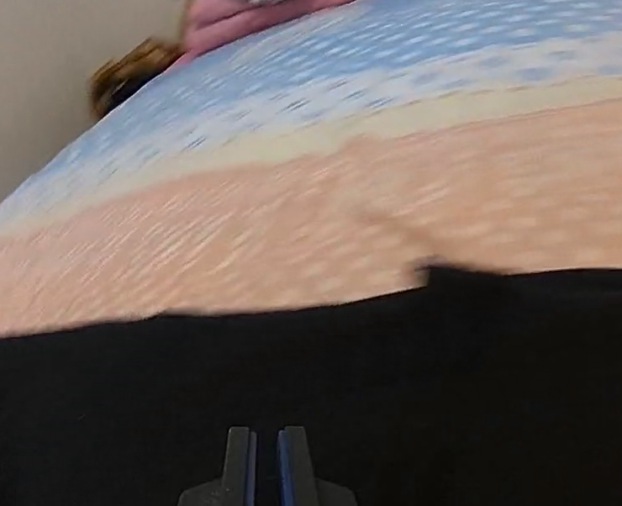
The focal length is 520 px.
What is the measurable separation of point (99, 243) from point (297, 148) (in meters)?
0.204

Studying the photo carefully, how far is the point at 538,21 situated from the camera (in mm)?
598

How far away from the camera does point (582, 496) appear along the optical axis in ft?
0.355

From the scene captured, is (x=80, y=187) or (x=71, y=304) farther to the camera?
(x=80, y=187)

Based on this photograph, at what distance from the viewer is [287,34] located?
1.125 m

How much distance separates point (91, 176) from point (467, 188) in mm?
567

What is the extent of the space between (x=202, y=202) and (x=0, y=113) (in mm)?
1735

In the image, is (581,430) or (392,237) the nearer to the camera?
(581,430)

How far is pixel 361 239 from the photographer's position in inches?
10.95

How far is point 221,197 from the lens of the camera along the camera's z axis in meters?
0.437

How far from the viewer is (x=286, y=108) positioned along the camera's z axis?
0.580 meters

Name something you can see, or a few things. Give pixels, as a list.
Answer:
- pants (549, 382)

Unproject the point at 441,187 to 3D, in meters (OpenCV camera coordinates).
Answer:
(0.076, -0.039, 0.296)

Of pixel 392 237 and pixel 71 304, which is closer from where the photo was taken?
pixel 392 237

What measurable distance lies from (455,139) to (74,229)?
400 mm

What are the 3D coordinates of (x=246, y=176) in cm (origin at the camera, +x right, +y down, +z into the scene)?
(-5.6, -6.9, 45.6)

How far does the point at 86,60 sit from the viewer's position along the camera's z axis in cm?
213.0

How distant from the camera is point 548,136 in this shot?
31.2 cm
